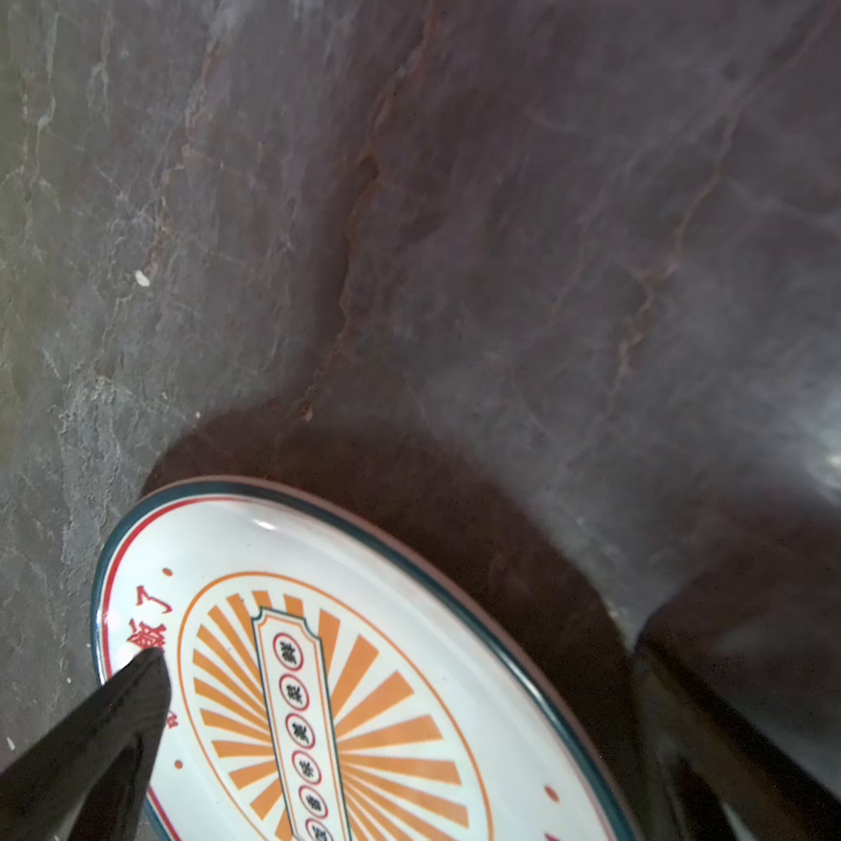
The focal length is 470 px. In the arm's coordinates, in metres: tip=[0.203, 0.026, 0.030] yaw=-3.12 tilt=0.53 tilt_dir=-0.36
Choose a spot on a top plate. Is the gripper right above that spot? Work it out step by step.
Top plate: at (365, 716)
Where the gripper would land: (414, 651)
Offset right in the image ≈ -0.016 m
Offset up in the image ≈ -0.028 m
Image right, in the arm's axes = (cos(yaw), sin(yaw)) = (cos(-3.12), sin(-3.12)) = (-1.000, -0.022)
Image up, in the arm's axes = (-sin(yaw), cos(yaw)) = (0.022, -1.000)
Move = offset right × image right + offset up × image up = -0.016 × (-1.000, -0.022) + (-0.028) × (0.022, -1.000) = (0.015, 0.028) m
Goal = tip + move = (0.203, 0.026) + (0.015, 0.028) = (0.218, 0.054) m
Distance to move = √(0.015² + 0.028²) = 0.032 m
Lined up (within 0.02 m)? 0.032 ≥ 0.02, so no
